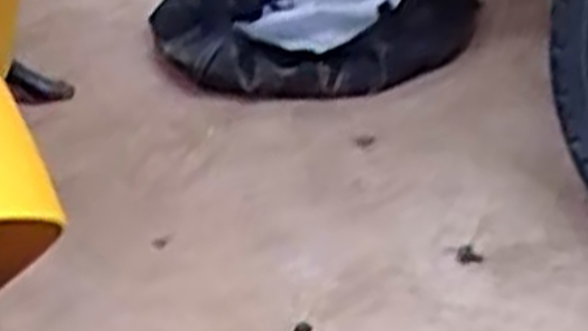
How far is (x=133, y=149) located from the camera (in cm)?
106.8

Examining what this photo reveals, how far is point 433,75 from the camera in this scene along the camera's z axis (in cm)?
110.5

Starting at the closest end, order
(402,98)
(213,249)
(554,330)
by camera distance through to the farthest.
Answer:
(554,330), (213,249), (402,98)

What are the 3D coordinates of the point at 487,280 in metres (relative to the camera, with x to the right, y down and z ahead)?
(0.144, 0.085, 0.842)

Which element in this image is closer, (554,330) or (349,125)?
(554,330)

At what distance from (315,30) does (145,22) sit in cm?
17.9

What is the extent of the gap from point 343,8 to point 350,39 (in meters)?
0.040

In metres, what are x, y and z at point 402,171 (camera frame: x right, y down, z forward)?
(0.093, 0.005, 0.975)

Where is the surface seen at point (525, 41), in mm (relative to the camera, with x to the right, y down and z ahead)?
(232, -125, 1149)

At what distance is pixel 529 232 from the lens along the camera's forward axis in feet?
2.898

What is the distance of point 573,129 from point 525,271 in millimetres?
113

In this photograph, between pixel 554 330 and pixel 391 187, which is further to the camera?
pixel 391 187

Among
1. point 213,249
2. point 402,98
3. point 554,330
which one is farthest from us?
point 402,98

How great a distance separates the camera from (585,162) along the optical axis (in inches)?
33.61

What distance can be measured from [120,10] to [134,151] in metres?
0.254

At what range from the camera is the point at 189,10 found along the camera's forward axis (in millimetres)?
1196

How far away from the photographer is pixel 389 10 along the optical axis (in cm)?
113.7

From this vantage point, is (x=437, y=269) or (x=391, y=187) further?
(x=391, y=187)

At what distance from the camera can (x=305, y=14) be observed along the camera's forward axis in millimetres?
1216

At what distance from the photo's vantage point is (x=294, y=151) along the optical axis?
1.034 metres

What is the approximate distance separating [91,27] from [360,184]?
430mm

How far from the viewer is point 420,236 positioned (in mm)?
891

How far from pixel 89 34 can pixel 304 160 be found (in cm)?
35.2
